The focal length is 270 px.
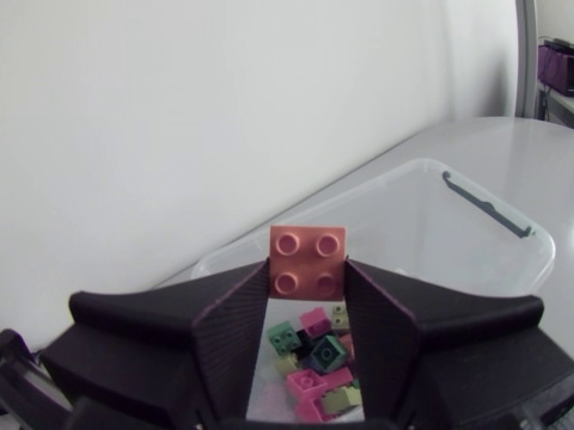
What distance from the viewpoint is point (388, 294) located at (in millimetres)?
60

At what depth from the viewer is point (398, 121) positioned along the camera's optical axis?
2.062 feet

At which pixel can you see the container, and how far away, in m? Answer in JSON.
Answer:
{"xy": [496, 239], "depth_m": 0.207}

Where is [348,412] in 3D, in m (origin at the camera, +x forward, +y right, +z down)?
(0.206, 0.054, 0.192)

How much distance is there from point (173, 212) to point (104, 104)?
0.22 m

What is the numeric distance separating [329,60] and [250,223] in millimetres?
365

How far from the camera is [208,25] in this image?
334 mm

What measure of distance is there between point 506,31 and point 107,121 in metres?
1.57

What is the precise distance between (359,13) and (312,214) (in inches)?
18.39

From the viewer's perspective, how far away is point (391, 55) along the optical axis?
0.52 m

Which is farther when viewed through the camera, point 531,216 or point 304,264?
point 531,216

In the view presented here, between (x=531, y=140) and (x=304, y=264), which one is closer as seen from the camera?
(x=304, y=264)

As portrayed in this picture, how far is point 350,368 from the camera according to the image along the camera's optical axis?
261mm

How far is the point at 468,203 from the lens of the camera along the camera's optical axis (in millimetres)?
233

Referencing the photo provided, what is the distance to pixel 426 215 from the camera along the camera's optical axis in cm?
29.4

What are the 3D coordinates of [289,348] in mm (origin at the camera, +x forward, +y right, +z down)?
(293, 1, 157)

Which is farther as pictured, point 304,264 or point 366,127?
point 366,127

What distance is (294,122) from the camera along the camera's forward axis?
19.40 inches
